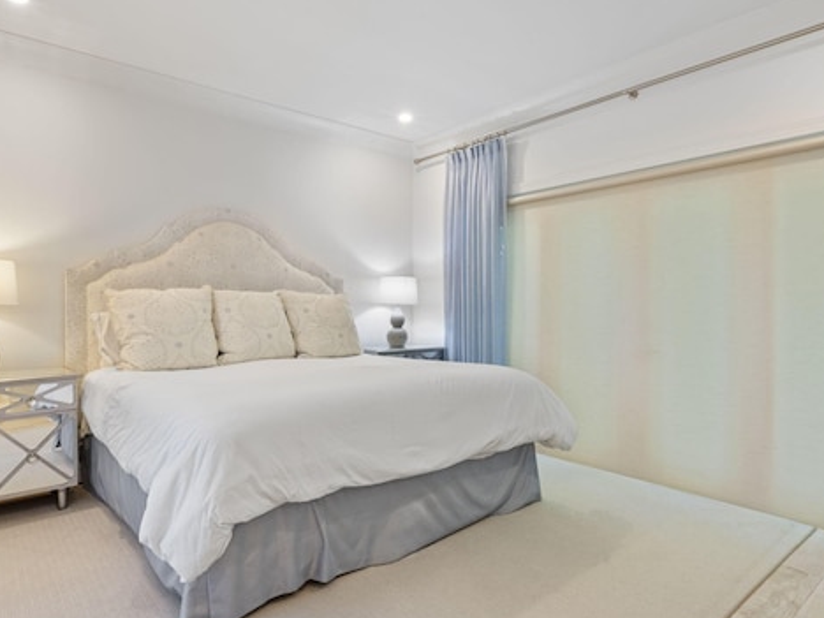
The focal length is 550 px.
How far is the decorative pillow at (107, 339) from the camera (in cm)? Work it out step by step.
Edges: (100, 311), (111, 367)
Real size ≈ 32.3 cm
Apparent size = √((111 - 100)² + (367 - 311)²) = 57 px
Distance = focal length · real size / apparent size = 550 · 32.3 / 57 = 311.7 cm
